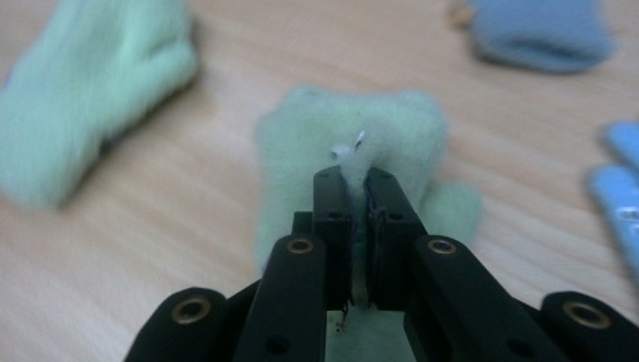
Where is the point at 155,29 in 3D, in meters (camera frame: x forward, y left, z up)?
(0.144, 0.072, 0.067)

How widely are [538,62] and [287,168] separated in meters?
0.135

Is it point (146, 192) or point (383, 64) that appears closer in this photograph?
point (146, 192)

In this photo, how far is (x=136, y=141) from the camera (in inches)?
5.75

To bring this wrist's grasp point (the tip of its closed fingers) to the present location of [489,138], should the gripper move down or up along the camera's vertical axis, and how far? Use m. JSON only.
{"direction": "up", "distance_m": 0.025}

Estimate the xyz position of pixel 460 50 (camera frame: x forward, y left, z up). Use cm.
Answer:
(16.7, -7.2, 6.7)

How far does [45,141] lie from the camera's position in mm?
123

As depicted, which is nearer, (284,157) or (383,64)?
(284,157)

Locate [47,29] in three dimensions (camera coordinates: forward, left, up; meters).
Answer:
(0.152, 0.127, 0.071)

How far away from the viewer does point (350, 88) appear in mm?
157

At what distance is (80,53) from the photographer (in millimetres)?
137

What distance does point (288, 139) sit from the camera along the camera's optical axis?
3.80 inches

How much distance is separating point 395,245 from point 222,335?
38 millimetres

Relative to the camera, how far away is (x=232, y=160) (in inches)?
5.56

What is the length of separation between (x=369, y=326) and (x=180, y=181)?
0.097 m

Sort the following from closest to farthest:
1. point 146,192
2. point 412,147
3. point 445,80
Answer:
point 412,147 → point 146,192 → point 445,80

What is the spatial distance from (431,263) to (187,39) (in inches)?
5.87

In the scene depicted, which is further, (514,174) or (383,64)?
(383,64)

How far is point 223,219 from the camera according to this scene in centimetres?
13.0

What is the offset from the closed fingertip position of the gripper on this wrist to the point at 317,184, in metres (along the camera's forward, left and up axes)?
(-0.029, 0.009, 0.005)

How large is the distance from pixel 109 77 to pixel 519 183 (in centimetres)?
17.6

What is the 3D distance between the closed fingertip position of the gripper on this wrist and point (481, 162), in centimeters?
6.8

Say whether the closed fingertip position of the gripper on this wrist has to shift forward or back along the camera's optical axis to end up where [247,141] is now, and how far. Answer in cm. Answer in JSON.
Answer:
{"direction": "forward", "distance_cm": 3.3}

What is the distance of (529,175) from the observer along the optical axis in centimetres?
13.6

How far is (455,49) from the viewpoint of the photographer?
0.167m

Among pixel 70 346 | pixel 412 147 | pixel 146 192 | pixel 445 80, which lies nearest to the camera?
pixel 412 147

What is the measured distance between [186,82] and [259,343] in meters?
0.133
